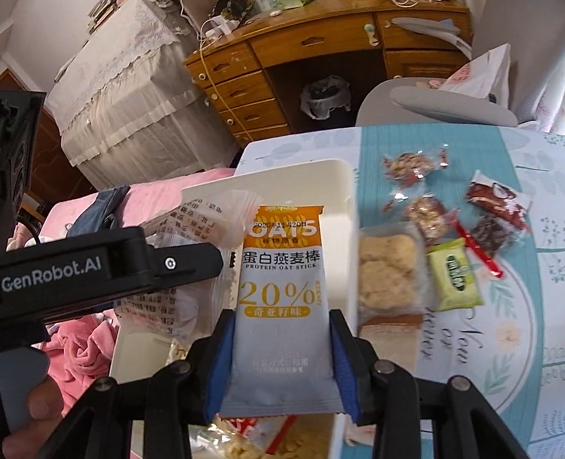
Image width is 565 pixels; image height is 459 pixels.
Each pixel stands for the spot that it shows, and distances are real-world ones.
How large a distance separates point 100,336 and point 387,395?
2.176ft

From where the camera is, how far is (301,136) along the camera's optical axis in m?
0.433

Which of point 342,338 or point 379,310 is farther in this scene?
point 379,310

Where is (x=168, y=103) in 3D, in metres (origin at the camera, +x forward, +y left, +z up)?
(1.103, 0.550, 0.620)

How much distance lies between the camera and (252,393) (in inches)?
3.58

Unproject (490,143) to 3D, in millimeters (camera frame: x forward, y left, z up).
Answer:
(286, -303, 132)

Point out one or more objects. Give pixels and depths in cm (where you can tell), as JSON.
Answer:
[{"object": "pale cracker pack", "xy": [389, 274], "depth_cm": 23.1}, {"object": "yellow crispy snack bag", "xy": [276, 452], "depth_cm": 16.9}, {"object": "patterned tablecloth", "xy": [541, 252]}, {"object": "green packet", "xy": [454, 278], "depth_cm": 21.4}]

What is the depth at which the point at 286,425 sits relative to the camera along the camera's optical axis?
17.1cm

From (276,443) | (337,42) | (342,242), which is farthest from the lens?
(337,42)

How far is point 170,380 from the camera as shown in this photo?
0.210 feet

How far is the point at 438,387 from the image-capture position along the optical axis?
62 mm

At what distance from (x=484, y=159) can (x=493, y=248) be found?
0.495 ft

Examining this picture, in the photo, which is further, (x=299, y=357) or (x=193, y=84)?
(x=193, y=84)

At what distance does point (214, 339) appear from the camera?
0.089 meters

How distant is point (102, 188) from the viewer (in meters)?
1.957

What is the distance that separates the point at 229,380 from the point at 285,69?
4.450 feet

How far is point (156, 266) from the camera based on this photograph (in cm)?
10.2

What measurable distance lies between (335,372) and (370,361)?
2.3 centimetres
